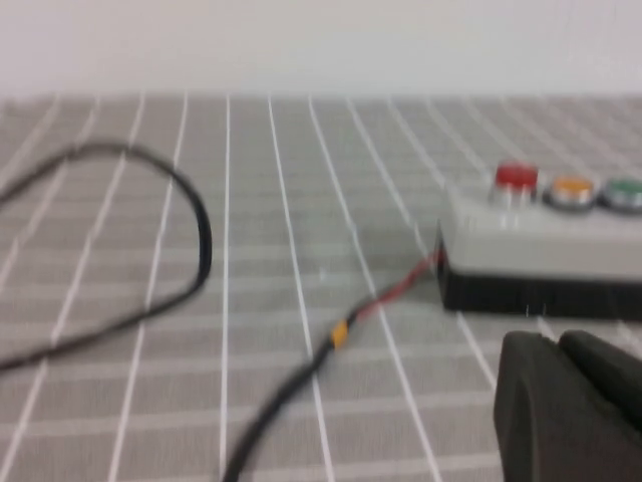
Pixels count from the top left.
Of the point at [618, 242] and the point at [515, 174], the point at [618, 242] is lower.
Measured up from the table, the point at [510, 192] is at 7.5 centimeters.
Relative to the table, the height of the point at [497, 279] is 2.9 centimeters.
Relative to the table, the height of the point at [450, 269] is 3.2 centimeters.
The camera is 23.6 centimeters above the table.
